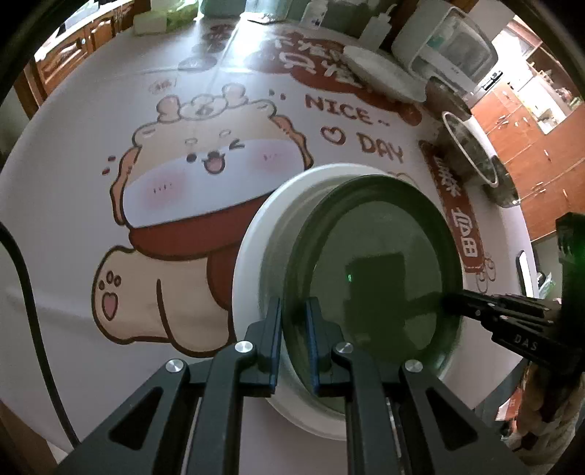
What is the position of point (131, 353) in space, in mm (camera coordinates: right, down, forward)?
(-107, 70, 110)

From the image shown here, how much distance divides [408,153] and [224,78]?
0.255m

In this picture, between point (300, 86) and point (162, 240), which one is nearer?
point (162, 240)

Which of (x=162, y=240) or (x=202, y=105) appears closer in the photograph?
(x=162, y=240)

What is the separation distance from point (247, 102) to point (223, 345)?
0.759 ft

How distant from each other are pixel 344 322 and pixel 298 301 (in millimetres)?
37

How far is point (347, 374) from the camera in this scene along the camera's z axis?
7.0 centimetres

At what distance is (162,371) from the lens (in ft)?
0.200

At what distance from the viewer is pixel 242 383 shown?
0.216 feet

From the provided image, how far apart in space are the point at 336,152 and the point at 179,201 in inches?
6.11

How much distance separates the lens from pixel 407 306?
0.517 feet

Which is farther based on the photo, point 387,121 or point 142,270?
point 387,121

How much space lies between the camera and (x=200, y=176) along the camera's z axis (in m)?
0.162

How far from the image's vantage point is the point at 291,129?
20.4 cm

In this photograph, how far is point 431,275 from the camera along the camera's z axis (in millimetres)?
170

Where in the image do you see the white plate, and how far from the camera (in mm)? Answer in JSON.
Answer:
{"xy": [252, 234], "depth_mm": 137}

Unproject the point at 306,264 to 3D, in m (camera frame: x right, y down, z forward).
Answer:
(0.010, 0.010, 0.136)

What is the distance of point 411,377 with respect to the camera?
60mm

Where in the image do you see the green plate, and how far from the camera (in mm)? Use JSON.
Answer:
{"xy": [369, 263], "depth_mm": 155}

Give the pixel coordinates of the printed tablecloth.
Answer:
(109, 109)
